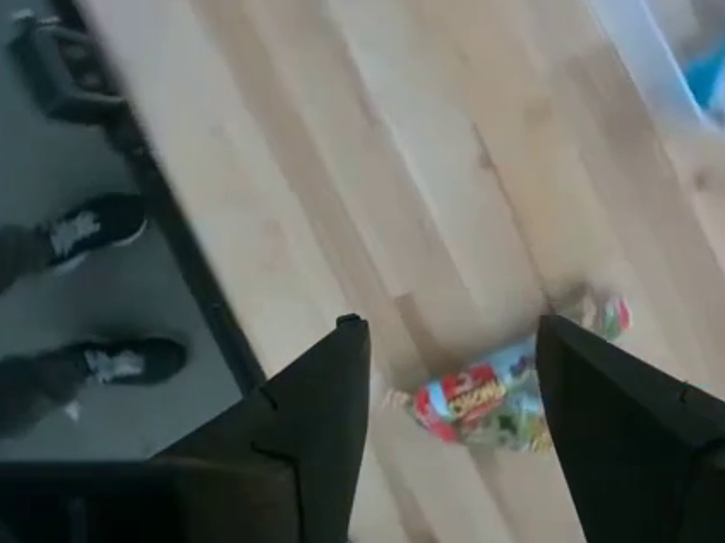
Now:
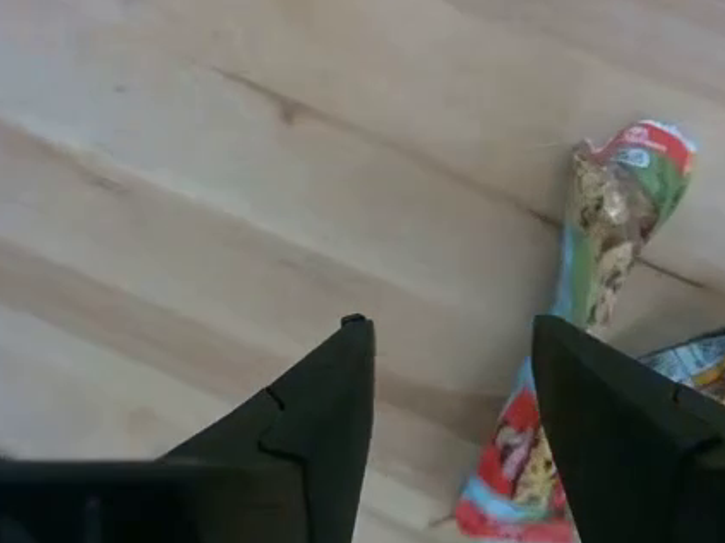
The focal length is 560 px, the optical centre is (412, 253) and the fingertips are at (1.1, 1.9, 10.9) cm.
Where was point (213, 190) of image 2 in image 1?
[416, 161]
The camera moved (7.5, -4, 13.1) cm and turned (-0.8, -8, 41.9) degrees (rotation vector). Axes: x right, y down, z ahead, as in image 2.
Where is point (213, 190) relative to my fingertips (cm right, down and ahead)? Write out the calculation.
Same point in image 1: (416, 161)
Lens distortion: small
With the camera's turn undone = (416, 161) rotated by (0.8, 8, -41.9) degrees = (422, 147)
Shift in x = 422 - 213 = 209 px
Pixels from centre = 422 - 412 = 10 px
Depth = (focal length · move right - pixels from centre · move ahead) / shift = (560 · 7.5 - 10 · 13.1) / 209 = (4200 - 131) / 209 = 4069 / 209 = 19.5 cm
Right of the camera = (x - centre x) · depth / focal length = (213 - 412) · 19.5 / 560 = -6.9 cm
Down from the camera = (y - centre y) · depth / focal length = (190 - 253) · 19.5 / 560 = -2.2 cm
From the fingertips = (right, down, depth) - fingertips = (-6.9, -2.2, 19.5) - (1.1, 1.9, 10.9) = (-8.0, -4.1, 8.6) cm
Between the fingers? no
